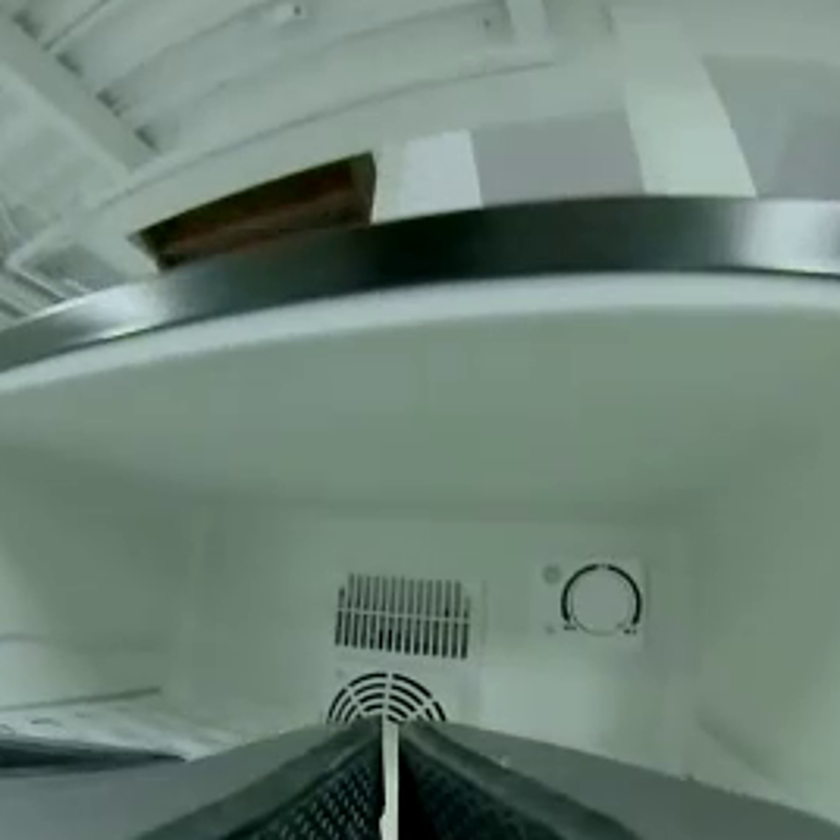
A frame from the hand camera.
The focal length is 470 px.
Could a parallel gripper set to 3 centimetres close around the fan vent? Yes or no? No
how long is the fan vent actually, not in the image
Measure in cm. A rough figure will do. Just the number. 10
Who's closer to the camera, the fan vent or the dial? dial
